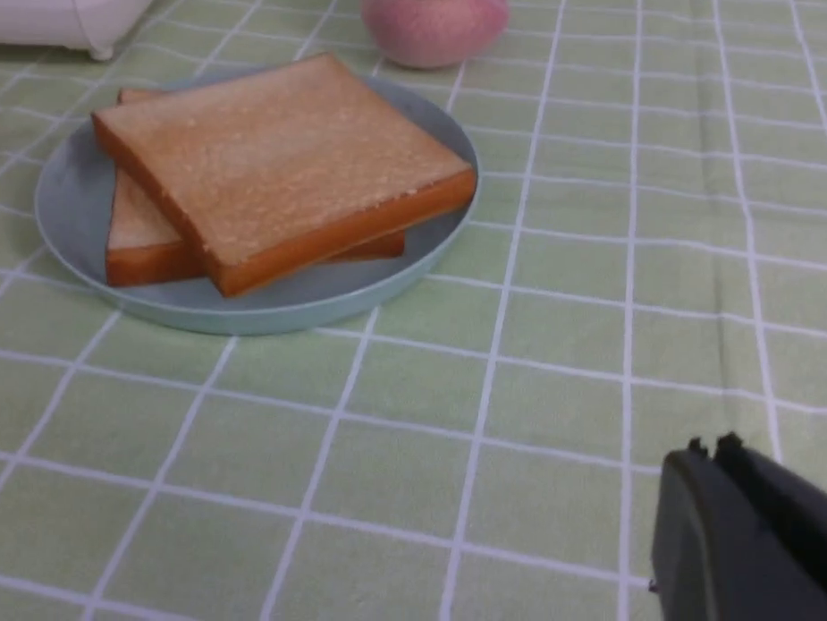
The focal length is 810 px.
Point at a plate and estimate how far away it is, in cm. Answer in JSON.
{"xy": [334, 291], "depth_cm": 31.7}
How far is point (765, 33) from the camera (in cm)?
48.8
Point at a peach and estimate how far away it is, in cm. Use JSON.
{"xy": [434, 18], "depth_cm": 41.5}
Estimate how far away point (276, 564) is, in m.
0.236
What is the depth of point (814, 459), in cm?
26.2
